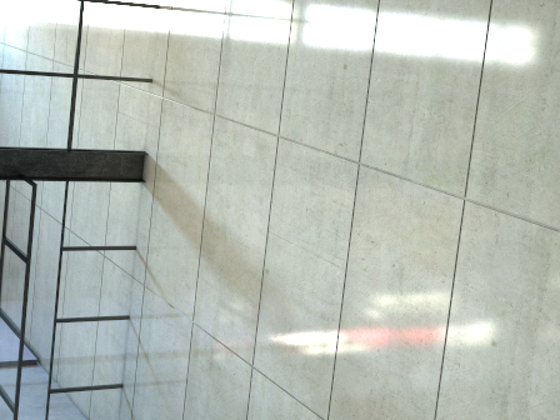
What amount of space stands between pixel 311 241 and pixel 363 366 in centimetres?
129

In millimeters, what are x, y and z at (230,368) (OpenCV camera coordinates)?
(-504, 1596, 11243)

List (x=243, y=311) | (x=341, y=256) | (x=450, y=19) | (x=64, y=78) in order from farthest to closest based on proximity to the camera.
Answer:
(x=64, y=78)
(x=243, y=311)
(x=341, y=256)
(x=450, y=19)

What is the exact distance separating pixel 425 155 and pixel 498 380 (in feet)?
5.86

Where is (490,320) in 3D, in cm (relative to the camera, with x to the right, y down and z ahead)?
(147, 77, 779)

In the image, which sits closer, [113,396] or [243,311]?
[243,311]

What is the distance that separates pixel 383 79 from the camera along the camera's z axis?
8.91 m

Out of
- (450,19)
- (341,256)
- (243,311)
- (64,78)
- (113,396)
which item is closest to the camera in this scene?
(450,19)

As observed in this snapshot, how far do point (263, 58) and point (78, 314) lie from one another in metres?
4.42

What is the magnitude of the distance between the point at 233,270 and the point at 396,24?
353cm

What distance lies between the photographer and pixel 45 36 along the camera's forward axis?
40.4ft

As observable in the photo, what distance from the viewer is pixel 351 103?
931 centimetres

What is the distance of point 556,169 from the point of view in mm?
7213

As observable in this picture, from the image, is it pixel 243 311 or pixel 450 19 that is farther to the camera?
pixel 243 311

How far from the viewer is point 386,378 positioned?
888 centimetres

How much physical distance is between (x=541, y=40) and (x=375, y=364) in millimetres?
3081

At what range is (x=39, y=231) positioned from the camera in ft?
55.2

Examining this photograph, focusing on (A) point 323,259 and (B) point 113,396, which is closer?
(A) point 323,259

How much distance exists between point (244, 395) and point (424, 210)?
3.45 meters

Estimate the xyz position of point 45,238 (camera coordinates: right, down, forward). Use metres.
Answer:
(-3.54, 0.42, 16.54)

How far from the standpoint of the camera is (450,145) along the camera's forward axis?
8161mm

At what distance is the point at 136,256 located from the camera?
528 inches

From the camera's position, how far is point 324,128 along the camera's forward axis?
969 cm
